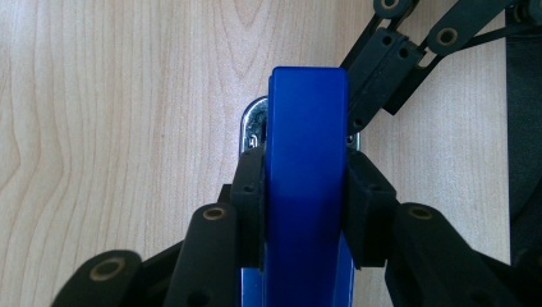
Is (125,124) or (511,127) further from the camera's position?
(511,127)

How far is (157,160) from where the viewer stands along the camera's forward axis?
14.3 cm

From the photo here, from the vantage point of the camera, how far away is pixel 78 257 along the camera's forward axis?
14.1cm

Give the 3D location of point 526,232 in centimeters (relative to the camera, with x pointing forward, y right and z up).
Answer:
(21.1, 19.5, -6.0)

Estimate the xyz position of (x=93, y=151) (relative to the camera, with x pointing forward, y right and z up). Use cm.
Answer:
(14.6, -9.4, 0.1)

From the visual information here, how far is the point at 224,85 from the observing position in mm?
146

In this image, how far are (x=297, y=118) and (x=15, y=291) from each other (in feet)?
0.563

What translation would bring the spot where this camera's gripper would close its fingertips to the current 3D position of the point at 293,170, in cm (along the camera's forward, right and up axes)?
(-4.1, -0.4, 0.3)

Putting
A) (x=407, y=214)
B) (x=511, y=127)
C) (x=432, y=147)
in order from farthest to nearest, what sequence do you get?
(x=511, y=127), (x=432, y=147), (x=407, y=214)

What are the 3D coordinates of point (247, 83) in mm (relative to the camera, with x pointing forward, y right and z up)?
(145, -12, 37)

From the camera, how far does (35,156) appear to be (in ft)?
0.482

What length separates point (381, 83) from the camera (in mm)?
91

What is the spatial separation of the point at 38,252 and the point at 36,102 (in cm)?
7.9

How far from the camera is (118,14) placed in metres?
0.152

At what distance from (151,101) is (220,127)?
0.040 metres

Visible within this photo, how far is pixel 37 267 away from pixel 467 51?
0.808 feet

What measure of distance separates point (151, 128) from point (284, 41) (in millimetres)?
84

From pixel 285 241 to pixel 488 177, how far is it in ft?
0.392

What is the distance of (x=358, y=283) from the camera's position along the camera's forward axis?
0.435 ft

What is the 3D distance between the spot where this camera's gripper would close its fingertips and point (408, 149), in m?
0.064

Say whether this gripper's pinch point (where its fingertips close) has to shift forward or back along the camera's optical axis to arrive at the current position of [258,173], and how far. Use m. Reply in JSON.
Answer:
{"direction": "back", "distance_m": 0.037}

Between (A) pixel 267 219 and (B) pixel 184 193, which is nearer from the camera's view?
(A) pixel 267 219

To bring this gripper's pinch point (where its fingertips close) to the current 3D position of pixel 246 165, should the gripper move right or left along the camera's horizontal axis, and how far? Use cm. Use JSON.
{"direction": "left", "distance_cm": 1.7}

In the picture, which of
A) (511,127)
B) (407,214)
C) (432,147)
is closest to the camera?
(407,214)

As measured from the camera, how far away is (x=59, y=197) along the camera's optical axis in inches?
5.68

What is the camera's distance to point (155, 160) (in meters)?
0.144

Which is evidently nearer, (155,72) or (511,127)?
(155,72)
